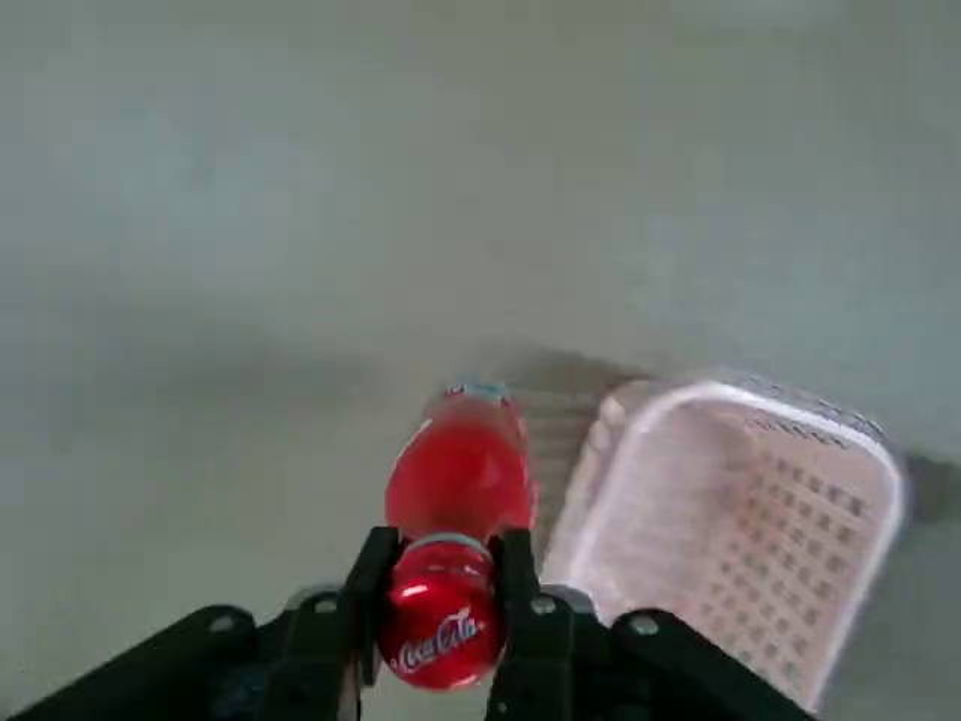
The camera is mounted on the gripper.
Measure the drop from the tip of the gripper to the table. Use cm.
~38.9 centimeters
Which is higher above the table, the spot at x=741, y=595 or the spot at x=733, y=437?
the spot at x=741, y=595
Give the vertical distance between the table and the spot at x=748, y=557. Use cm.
~4.1 centimeters
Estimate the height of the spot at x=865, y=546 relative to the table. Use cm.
~15.3 centimeters
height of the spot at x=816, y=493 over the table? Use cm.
~9.2 centimeters
